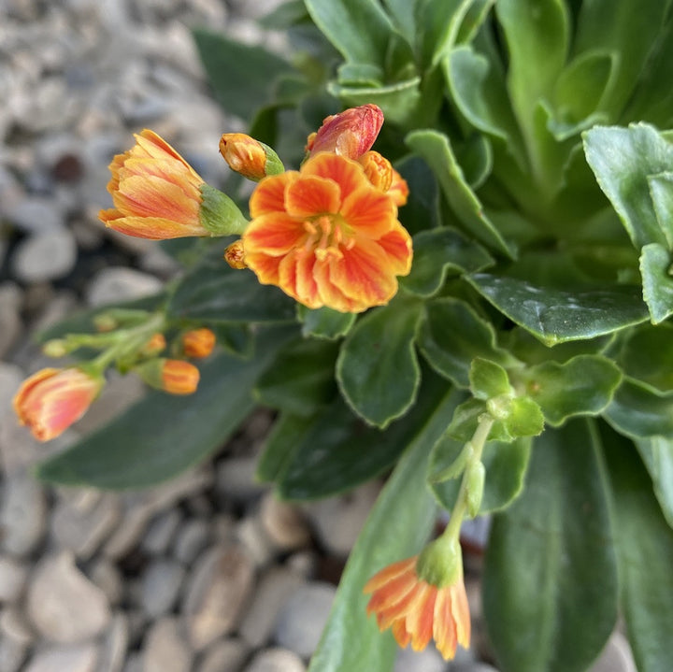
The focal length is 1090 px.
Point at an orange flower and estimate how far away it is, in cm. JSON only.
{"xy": [327, 235], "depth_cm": 16.4}
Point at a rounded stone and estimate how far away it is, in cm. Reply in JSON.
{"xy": [65, 602], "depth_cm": 25.0}
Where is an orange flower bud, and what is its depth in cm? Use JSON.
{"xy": [165, 195], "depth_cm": 16.5}
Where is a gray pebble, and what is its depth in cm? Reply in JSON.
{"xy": [305, 618], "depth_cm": 24.5}
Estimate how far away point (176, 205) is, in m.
0.165
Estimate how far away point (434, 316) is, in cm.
20.5
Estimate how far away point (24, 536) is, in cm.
26.4
